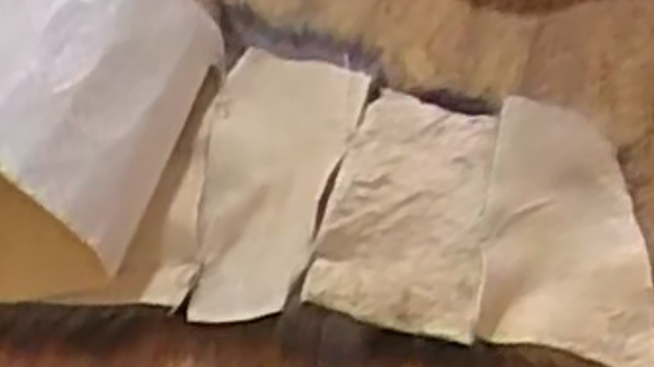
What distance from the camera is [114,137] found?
16.05 inches

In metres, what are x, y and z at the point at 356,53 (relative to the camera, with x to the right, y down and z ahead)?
(0.011, -0.049, 0.464)

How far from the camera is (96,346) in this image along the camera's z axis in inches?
16.35

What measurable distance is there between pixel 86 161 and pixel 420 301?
11.7 centimetres

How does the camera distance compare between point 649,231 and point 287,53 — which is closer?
point 649,231

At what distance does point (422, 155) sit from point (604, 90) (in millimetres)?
81

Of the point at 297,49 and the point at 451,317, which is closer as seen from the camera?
the point at 451,317

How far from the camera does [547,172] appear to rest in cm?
42.4

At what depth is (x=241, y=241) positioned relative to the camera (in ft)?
1.390

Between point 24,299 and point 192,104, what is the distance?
8.9 centimetres

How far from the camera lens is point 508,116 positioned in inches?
16.78

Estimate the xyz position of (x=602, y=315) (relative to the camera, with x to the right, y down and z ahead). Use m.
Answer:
(0.091, 0.044, 0.396)

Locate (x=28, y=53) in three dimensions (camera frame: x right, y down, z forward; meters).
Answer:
(-0.098, -0.042, 0.407)

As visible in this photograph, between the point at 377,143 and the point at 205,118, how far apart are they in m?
0.063

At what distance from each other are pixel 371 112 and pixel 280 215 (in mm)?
50

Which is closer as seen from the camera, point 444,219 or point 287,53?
point 444,219

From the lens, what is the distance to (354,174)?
0.417 metres

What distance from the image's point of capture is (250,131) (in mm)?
442

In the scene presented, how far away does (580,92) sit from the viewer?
45.9 cm

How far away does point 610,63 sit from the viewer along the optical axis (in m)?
0.463

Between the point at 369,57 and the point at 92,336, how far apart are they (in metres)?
0.145
